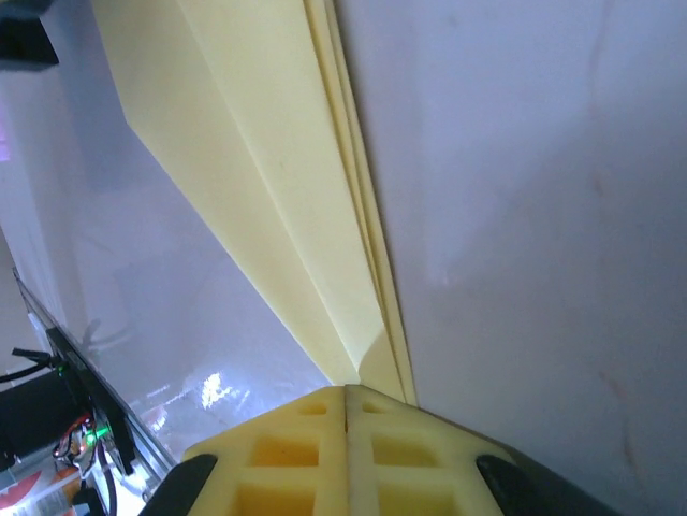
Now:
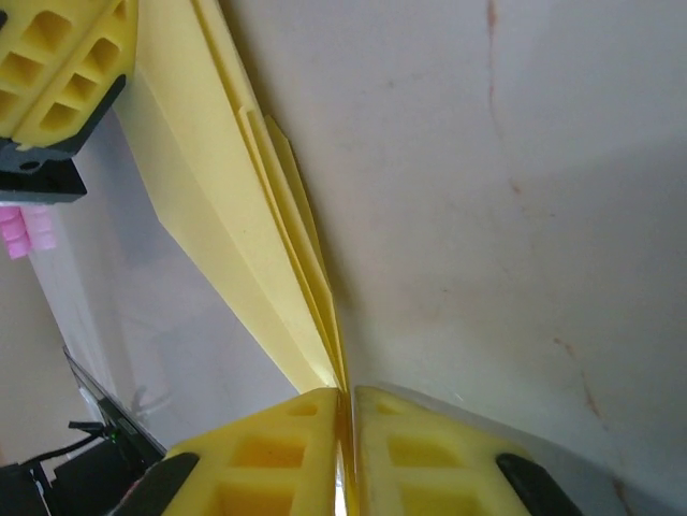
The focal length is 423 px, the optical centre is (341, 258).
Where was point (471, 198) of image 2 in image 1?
[531, 187]
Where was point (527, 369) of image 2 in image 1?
[553, 397]
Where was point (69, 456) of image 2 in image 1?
[13, 383]
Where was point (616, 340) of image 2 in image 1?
[684, 390]
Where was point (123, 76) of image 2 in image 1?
out of view
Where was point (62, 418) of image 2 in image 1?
[7, 343]
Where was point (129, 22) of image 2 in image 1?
out of view
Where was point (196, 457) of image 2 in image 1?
on the gripper
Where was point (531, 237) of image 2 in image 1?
[602, 248]
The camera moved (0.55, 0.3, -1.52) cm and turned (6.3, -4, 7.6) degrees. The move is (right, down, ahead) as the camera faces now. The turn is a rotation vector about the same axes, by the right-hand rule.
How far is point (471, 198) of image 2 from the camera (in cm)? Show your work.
Match in image 1: (531, 187)
Lens distortion: small
Corrected for the turn = (531, 187) rotated by (-6.3, 4, -7.6) degrees = (556, 206)
Disparity in x = 556 − 471 = 85 px
Pixels from centre = 556 − 341 = 215 px
Depth = (focal length × move right − pixels from centre × move ahead) / disparity = (423 × 0.55 − 215 × (-1.52)) / 85 = (232.65 − (-326.8)) / 85 = 559.45 / 85 = 6.6 cm
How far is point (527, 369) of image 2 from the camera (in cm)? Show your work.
Match in image 1: (553, 397)
Lens distortion: small
Corrected for the turn = (553, 397) rotated by (-6.3, 4, -7.6) degrees = (623, 423)
Disparity in x = 623 − 527 = 96 px
Pixels from centre = 623 − 341 = 282 px
Depth = (focal length × move right − pixels from centre × move ahead) / disparity = (423 × 0.55 − 282 × (-1.52)) / 96 = (232.65 − (-428.64)) / 96 = 661.29 / 96 = 6.9 cm
